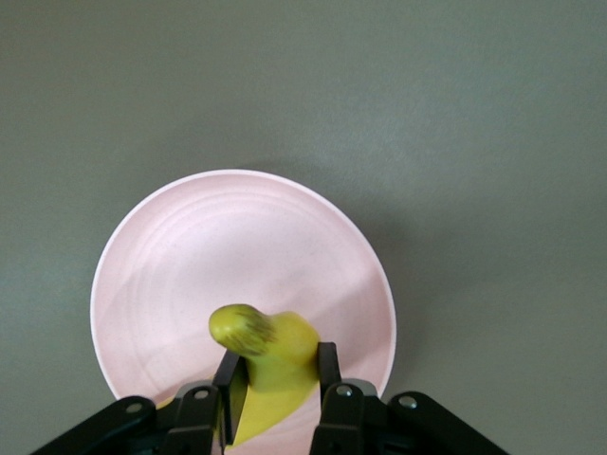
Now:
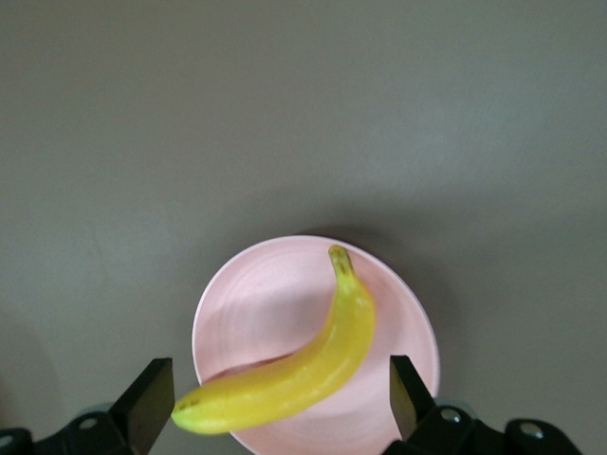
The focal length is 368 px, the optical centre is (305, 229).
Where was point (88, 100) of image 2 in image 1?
out of view
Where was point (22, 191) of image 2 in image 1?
out of view
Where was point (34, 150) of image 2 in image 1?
out of view
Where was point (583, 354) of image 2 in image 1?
[540, 281]
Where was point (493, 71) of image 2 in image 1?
out of view
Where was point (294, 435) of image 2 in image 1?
hidden
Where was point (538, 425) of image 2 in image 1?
on the gripper
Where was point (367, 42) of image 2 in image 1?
out of view
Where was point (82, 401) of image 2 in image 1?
out of view
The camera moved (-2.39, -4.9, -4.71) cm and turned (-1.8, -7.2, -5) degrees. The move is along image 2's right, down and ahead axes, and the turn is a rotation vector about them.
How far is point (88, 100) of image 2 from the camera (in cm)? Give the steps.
In image 1: out of view, so can't triangulate
Depth by eye ~ 34.1 cm
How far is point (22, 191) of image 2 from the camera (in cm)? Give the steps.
In image 1: out of view, so can't triangulate
Depth by eye ~ 37.1 cm
